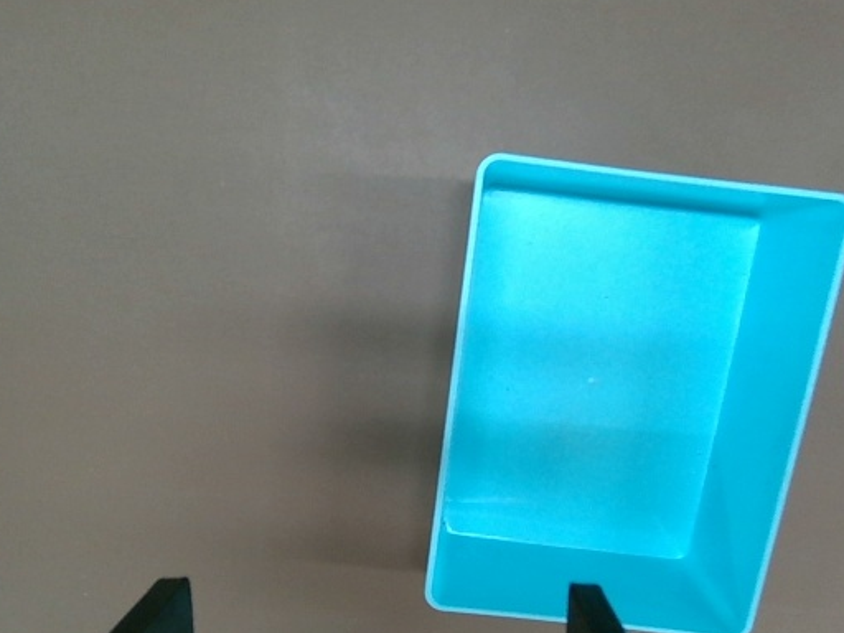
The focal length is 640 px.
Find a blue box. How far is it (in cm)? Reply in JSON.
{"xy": [642, 332], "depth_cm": 51.2}
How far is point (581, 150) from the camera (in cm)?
48.5
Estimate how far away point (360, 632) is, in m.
0.577
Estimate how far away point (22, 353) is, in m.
0.529
